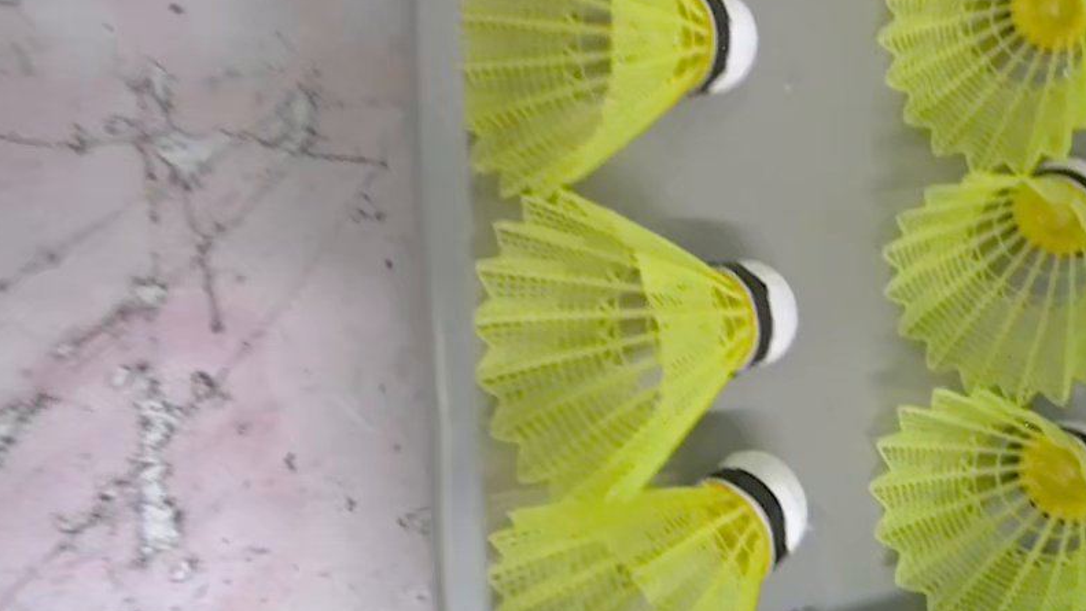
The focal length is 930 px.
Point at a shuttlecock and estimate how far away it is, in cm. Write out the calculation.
Location: (1007, 276)
Edges: (989, 174), (1025, 397)
Size in pixels = √((1025 - 989)² + (397 - 174)²) = 226 px
Actual size ≈ 6.1 cm
Distance from the camera = focal length · actual size / size in pixels = 930 · 6.1 / 226 = 25.1 cm
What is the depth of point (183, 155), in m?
0.204
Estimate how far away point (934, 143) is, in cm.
28.5
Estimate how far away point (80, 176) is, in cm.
19.6
